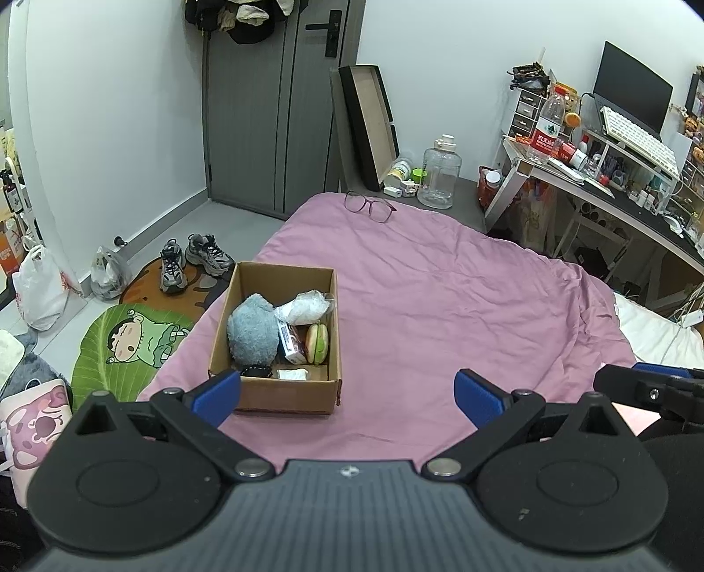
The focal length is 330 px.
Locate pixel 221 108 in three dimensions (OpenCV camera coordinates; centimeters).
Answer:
(-64.2, -93.4, 138.5)

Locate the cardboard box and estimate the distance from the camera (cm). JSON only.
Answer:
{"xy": [286, 391], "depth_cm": 37.3}

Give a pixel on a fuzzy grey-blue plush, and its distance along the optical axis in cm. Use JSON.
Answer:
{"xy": [252, 334], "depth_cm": 42.7}

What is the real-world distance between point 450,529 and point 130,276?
4.838ft

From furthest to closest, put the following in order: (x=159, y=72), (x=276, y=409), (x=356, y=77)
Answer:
1. (x=159, y=72)
2. (x=356, y=77)
3. (x=276, y=409)

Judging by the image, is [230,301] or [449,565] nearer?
[449,565]

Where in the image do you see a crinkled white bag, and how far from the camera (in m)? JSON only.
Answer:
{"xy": [303, 305], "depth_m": 0.447}

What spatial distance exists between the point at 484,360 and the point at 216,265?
1.079 metres

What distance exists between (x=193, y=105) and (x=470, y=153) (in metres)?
1.339

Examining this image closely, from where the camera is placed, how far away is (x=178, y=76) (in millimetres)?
1135

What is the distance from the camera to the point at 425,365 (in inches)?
19.93

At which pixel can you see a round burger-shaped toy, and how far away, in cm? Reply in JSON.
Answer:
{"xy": [318, 342], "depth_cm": 46.2}

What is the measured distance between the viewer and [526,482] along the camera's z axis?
0.050 metres

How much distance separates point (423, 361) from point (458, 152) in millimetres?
1015

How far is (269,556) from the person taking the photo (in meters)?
0.037

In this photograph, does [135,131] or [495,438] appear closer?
[495,438]

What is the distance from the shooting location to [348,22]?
0.967 meters

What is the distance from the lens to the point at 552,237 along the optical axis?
1066mm

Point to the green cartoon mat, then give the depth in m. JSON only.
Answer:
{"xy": [132, 342], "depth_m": 0.972}

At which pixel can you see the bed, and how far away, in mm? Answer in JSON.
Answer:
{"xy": [440, 308], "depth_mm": 605}

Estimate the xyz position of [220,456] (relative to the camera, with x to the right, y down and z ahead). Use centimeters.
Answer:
(-2.8, 3.6, 6.2)

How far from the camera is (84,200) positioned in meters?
0.954

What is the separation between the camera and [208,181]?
5.541 feet
